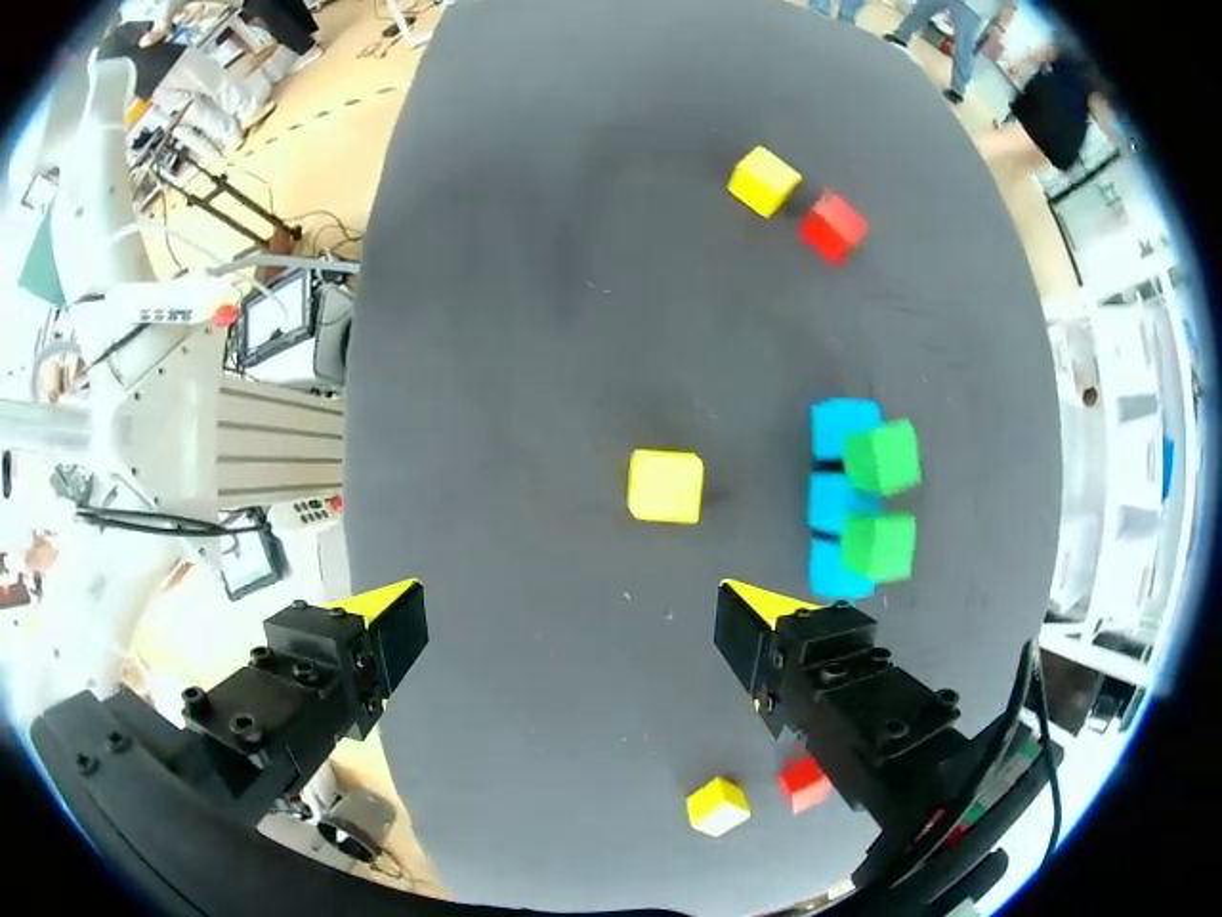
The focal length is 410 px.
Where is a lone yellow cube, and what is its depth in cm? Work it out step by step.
Pixel: (667, 484)
Edges: (627, 487), (703, 487)
Span in the image = 703 - 627 = 76 px
True span ≈ 3.5 cm
Distance from the camera = focal length * true span / span in the image = 410 * 3.5 / 76 = 18.9 cm
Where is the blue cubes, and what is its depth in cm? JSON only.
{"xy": [839, 501], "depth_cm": 17.9}
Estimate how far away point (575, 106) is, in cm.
22.3
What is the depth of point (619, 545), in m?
0.21
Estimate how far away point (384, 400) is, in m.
0.22
